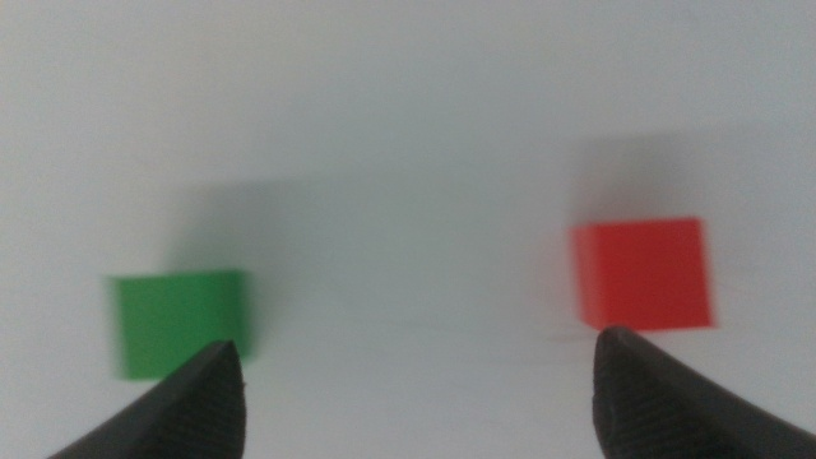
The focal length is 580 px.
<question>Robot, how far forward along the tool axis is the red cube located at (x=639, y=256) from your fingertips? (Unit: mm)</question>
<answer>118 mm forward.</answer>
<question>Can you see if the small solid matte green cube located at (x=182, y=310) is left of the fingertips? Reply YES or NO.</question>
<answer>YES.</answer>
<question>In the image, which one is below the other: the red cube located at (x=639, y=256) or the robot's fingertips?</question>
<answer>In the image, the robot's fingertips are below the red cube located at (x=639, y=256).</answer>
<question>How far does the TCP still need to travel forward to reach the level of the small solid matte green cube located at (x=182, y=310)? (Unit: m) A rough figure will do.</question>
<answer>About 0.14 m, forward only.</answer>
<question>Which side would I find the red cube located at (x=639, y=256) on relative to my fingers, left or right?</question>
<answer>Looks like right.</answer>
